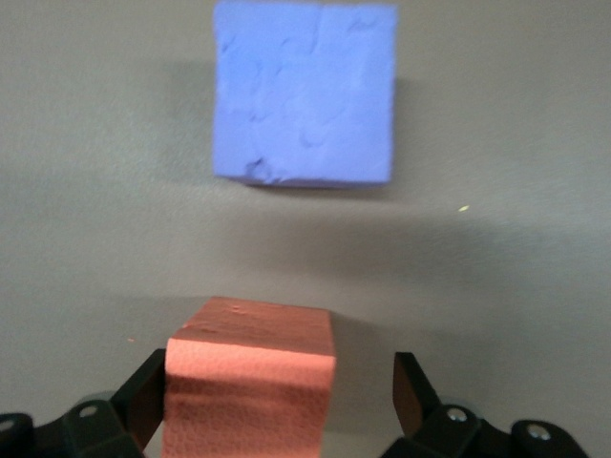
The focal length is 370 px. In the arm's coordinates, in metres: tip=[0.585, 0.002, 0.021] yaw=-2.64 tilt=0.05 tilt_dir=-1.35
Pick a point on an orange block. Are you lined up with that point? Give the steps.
Orange block: pixel (251, 383)
Where the gripper would land: (285, 372)
Error right in the image ≈ -0.010 m
Error up in the image ≈ 0.010 m, ignoring height (the point only appears below the landing spot because of the viewpoint)
Image right, in the arm's axes = (cos(yaw), sin(yaw)) = (cos(-2.64), sin(-2.64)) = (-0.877, -0.481)
Image up, in the arm's axes = (-sin(yaw), cos(yaw)) = (0.481, -0.877)
Move = error right · image right + error up · image up = -0.010 · (-0.877, -0.481) + 0.010 · (0.481, -0.877) = (0.014, -0.004) m
Goal = tip + move = (0.585, 0.002) + (0.014, -0.004) = (0.599, -0.002) m
Length of the move = √(0.014² + (-0.004)²) = 0.015 m
Lined up (within 0.02 m)? 0.015 < 0.02, so yes
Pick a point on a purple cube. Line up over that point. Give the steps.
Purple cube: pixel (304, 91)
Where the gripper would land: (285, 372)
Error right in the image ≈ 0.010 m
Error up in the image ≈ 0.111 m
Image right, in the arm's axes = (cos(yaw), sin(yaw)) = (cos(-2.64), sin(-2.64)) = (-0.877, -0.481)
Image up, in the arm's axes = (-sin(yaw), cos(yaw)) = (0.481, -0.877)
Move = error right · image right + error up · image up = 0.010 · (-0.877, -0.481) + 0.111 · (0.481, -0.877) = (0.045, -0.102) m
Goal = tip + move = (0.585, 0.002) + (0.045, -0.102) = (0.630, -0.100) m
Length of the move = √(0.045² + (-0.102)²) = 0.111 m
Already lined up (within 0.02 m)? 0.111 ≥ 0.02, so no
